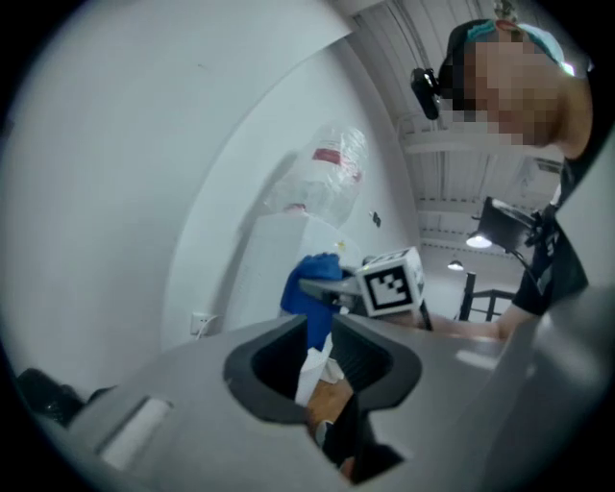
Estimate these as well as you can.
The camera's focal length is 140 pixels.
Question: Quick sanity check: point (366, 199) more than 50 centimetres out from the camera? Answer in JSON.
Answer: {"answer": true}

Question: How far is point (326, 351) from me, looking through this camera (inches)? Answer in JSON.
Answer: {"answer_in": 17.5}

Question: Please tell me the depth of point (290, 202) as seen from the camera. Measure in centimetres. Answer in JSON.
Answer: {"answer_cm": 43.2}

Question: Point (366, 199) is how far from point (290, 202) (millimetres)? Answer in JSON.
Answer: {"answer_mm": 913}

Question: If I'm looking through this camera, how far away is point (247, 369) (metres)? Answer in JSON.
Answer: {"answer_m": 0.045}

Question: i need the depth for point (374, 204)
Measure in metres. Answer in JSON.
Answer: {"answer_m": 1.259}

